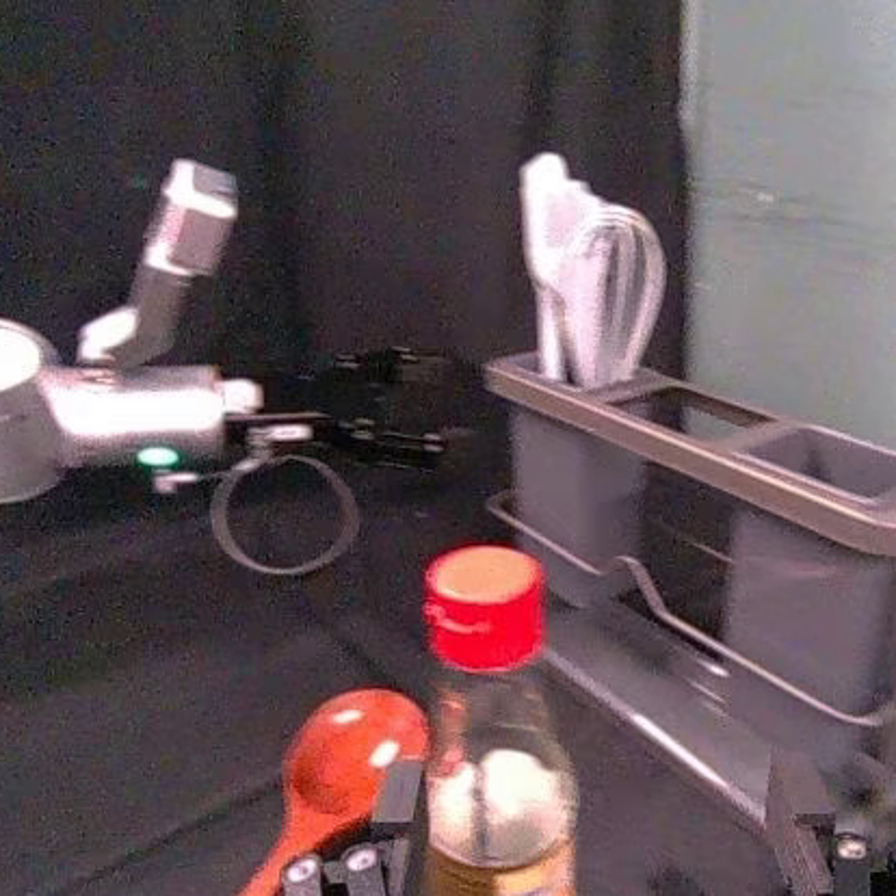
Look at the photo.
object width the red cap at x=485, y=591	3cm.
